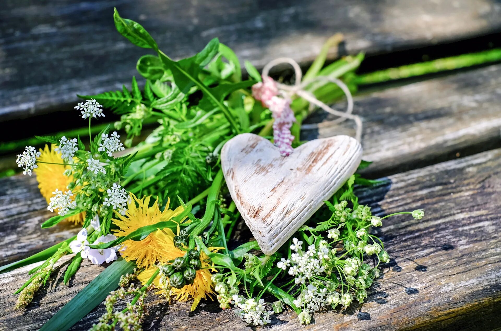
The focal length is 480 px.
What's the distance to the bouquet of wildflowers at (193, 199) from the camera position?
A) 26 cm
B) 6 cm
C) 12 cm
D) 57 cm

A

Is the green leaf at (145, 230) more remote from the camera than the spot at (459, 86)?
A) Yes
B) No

B

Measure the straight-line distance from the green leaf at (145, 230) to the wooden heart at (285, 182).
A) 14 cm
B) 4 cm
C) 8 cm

C

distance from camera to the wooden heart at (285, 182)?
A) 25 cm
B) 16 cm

A

